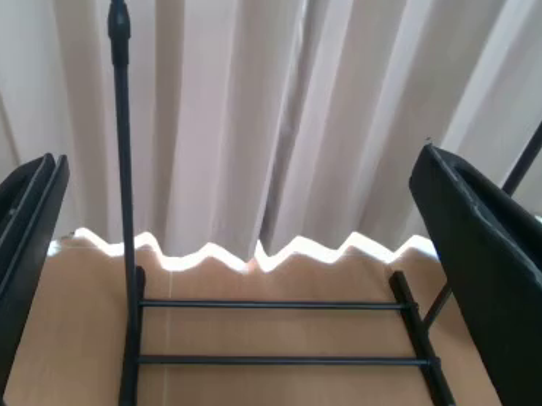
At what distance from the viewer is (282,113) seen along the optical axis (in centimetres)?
110.2

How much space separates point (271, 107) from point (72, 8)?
46.2 cm

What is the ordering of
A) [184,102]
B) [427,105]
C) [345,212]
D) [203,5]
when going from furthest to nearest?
1. [345,212]
2. [427,105]
3. [184,102]
4. [203,5]

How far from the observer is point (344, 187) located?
4.268 ft

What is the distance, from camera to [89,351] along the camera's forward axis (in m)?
1.157

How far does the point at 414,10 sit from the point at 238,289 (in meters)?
0.828

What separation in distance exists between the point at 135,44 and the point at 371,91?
1.735 ft

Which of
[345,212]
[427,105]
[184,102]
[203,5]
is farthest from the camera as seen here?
[345,212]

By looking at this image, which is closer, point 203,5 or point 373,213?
point 203,5

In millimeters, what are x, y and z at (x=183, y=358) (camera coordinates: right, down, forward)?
(-219, 385, 1171)

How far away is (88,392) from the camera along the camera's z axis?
1083 millimetres

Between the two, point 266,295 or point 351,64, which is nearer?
point 351,64

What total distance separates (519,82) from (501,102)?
6.1 centimetres

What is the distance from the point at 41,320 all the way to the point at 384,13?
1.100 m

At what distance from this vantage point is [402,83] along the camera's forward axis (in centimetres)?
113.9

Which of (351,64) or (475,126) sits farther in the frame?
(475,126)

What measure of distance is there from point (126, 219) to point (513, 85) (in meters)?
0.946

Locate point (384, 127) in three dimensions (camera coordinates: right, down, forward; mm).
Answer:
(275, -186, 1216)

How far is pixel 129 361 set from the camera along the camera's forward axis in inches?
44.07

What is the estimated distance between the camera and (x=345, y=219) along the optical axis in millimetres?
1389

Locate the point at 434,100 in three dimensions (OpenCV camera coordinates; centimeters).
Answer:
(37.7, -24.3, 117.0)

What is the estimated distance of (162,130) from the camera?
3.567 feet

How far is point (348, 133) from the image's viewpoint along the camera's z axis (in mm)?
1189
